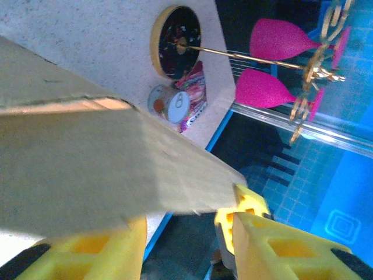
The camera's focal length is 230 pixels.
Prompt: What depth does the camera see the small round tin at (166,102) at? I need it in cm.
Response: 47.9cm

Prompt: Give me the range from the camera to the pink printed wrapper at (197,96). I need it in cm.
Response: 60.4cm

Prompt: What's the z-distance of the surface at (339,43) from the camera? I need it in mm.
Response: 398mm

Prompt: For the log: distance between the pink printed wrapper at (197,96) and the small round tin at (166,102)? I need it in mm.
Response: 148mm

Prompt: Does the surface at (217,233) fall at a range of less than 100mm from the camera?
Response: no

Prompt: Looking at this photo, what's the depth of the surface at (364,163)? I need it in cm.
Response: 69.9cm

